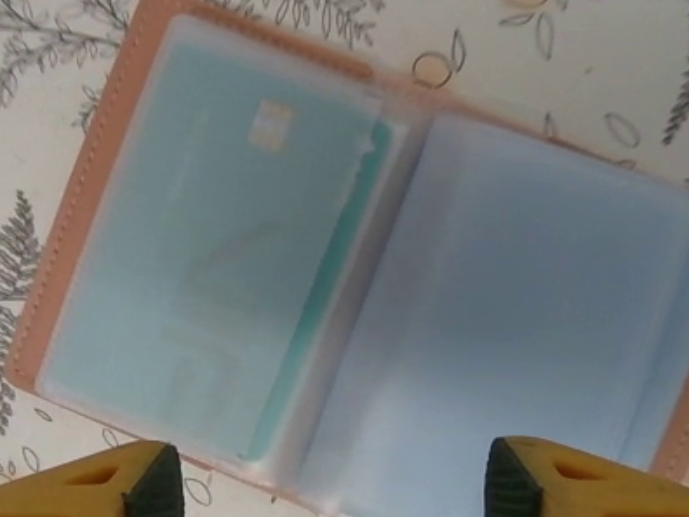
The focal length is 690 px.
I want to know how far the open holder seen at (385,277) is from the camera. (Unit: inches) Depth: 6.3 in.
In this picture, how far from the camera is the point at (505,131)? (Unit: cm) 14.9 cm.
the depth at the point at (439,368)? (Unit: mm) Approximately 163 mm.
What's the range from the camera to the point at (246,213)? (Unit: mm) 161 mm from the camera.
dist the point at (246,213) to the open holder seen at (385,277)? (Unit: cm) I get 3.6 cm.
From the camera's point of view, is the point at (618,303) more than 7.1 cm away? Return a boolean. true
